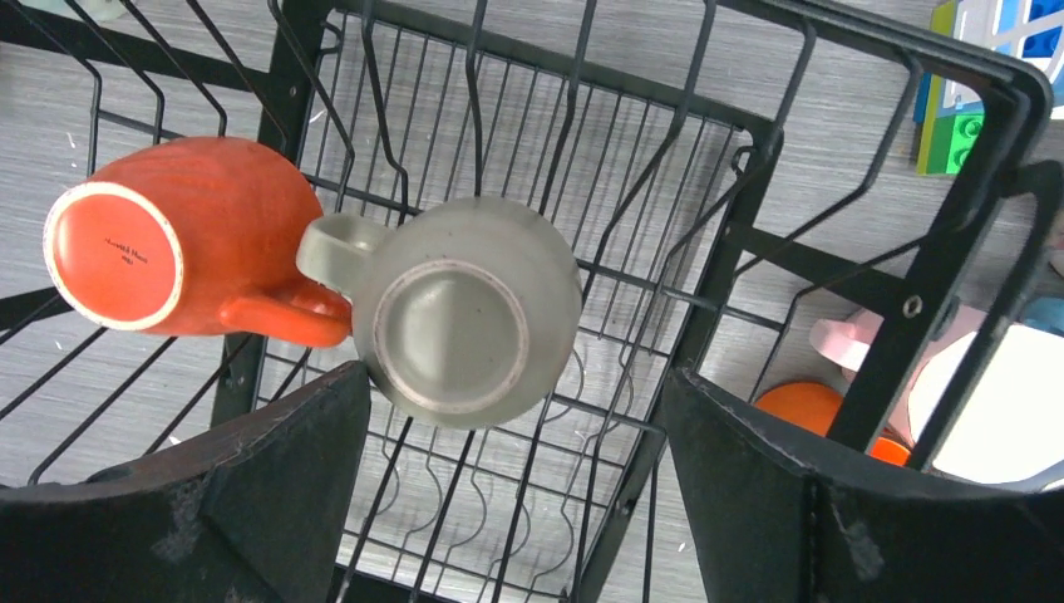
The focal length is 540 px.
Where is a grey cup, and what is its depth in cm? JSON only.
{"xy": [464, 307], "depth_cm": 13.4}
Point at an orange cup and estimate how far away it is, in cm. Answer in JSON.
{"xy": [163, 250], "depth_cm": 13.6}
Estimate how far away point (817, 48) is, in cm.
33.1
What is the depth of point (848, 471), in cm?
7.4
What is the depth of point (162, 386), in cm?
43.9
